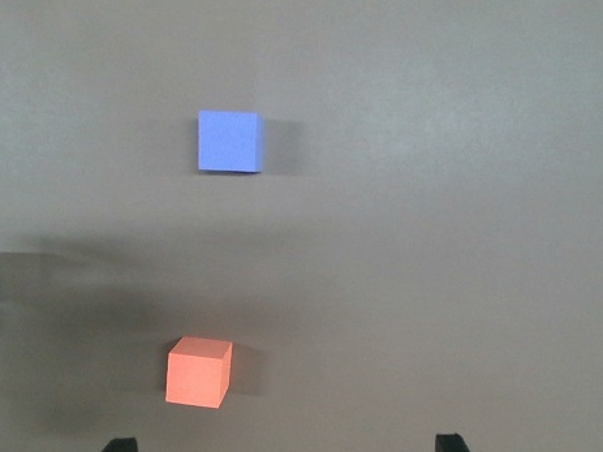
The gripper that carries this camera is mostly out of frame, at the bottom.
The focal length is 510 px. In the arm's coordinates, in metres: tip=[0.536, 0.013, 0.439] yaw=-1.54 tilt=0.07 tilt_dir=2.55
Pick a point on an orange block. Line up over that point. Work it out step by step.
Orange block: pixel (198, 371)
Spot straight below the gripper: (323, 247)
Offset right in the picture ≈ -0.139 m
Offset up in the picture ≈ -0.131 m
Picture right, in the arm's axes = (cos(yaw), sin(yaw)) = (cos(-1.54), sin(-1.54)) = (0.031, -1.000)
Picture up, in the arm's axes = (-sin(yaw), cos(yaw)) = (1.000, 0.031)
Move = offset right × picture right + offset up × picture up = -0.139 × (0.031, -1.000) + (-0.131) × (1.000, 0.031) = (-0.135, 0.135) m
New position = tip + move = (0.536, 0.013) + (-0.135, 0.135) = (0.401, 0.148) m
Distance to move = √((-0.135)² + 0.135²) = 0.191 m
Lined up to begin with (within 0.02 m)? 0.191 ≥ 0.02, so no
